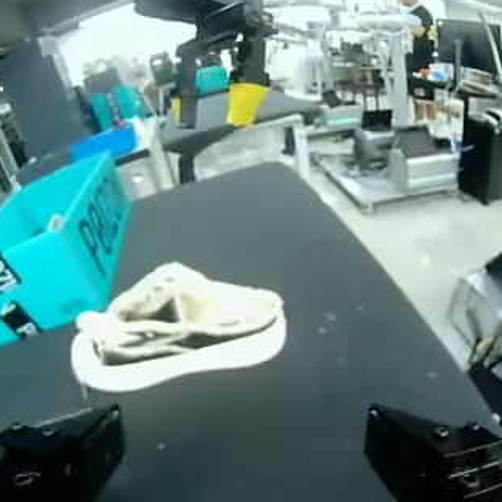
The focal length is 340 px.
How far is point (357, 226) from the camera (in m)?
1.81
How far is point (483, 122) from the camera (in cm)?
145.8
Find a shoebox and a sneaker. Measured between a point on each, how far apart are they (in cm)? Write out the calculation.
Shoebox: pixel (35, 267), depth ≈ 42.0 cm
Sneaker: pixel (163, 309), depth ≈ 36.5 cm
Offset in the image plane ≈ 21.8 cm
Depth offset = 42.0 - 36.5 = 5.5 cm
Straight-line distance = sqrt(offset in the image plane^2 + depth offset^2) = sqrt(21.8^2 + 5.5^2) = 22.5 cm
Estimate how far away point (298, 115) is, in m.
1.28
